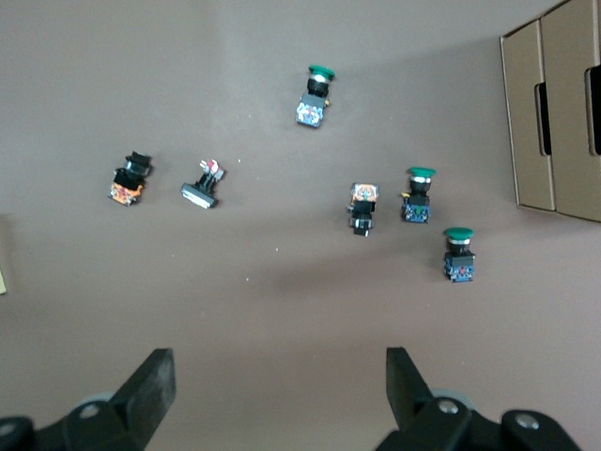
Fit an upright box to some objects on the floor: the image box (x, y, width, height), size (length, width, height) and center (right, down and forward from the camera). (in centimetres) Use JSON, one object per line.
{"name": "cardboard box", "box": [501, 19, 54, 191], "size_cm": [23.2, 1.6, 7.8], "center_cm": [30.2, -13.9, 48.4]}
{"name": "small toy robot", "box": [297, 65, 38, 63], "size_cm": [7.8, 3.7, 3.0], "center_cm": [2.0, -17.8, 50.6]}
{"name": "small toy robot", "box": [180, 160, 44, 49], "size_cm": [6.5, 5.1, 2.9], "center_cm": [-13.7, -6.3, 53.2]}
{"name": "small toy robot", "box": [108, 152, 43, 54], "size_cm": [7.7, 3.9, 3.1], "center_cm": [-24.7, -7.0, 53.2]}
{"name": "small toy robot", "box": [401, 167, 35, 57], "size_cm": [7.7, 4.0, 2.8], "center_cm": [16.7, -4.5, 52.9]}
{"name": "small toy robot", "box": [444, 227, 31, 55], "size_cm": [7.7, 3.8, 3.0], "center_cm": [23.5, 4.3, 54.4]}

